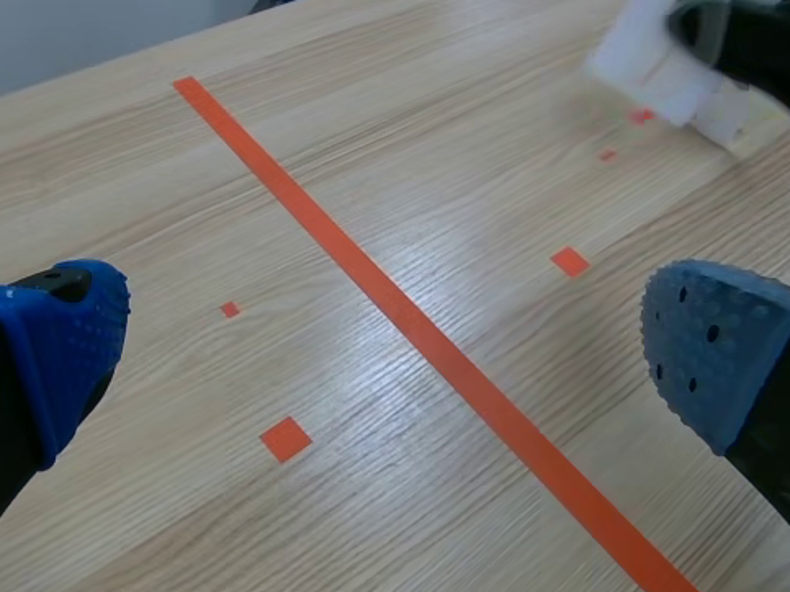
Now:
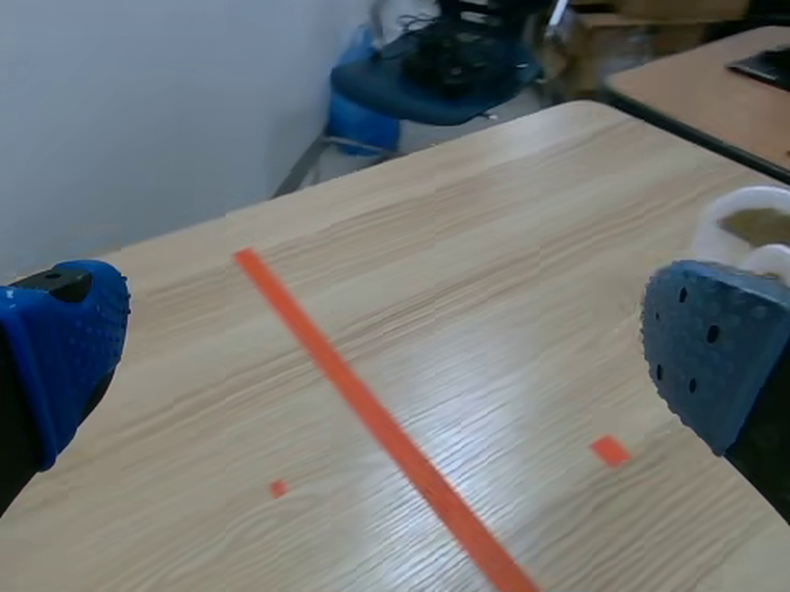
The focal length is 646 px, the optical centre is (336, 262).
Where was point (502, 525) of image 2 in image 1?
[463, 333]
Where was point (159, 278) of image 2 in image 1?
[98, 108]
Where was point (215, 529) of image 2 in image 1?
[166, 349]
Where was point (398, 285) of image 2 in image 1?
[352, 110]
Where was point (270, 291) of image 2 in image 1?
[215, 119]
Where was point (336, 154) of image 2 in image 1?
hidden
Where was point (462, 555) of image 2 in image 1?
[422, 362]
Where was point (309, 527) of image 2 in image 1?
[265, 343]
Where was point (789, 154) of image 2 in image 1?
out of view
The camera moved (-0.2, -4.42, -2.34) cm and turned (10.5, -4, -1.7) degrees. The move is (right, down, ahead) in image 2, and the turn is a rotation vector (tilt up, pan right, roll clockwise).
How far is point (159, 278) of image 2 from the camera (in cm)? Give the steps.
In image 1: (98, 108)
Lens distortion: small
With the camera's turn undone = (98, 108) rotated by (-10.5, 4, 1.7) degrees = (156, 225)
Shift in y = 225 - 278 = -53 px
Pixels from centre = 225 - 262 = -37 px
Depth = (focal length * move down - pixels from centre * move ahead) / shift = (646 * (-4.42) - (-37) * (-2.34)) / (-53) = (-2855.32 - 86.58) / (-53) = -2941.9 / (-53) = 55.5 cm
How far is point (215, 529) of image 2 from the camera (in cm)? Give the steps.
In image 1: (166, 349)
Lens distortion: small
With the camera's turn undone = (166, 349) rotated by (-10.5, 4, 1.7) degrees = (203, 467)
Shift in y = 467 - 529 = -62 px
Pixels from centre = 467 - 262 = 205 px
Depth = (focal length * move down - pixels from centre * move ahead) / shift = (646 * (-4.42) - 205 * (-2.34)) / (-62) = (-2855.32 - (-479.7)) / (-62) = -2375.62 / (-62) = 38.3 cm
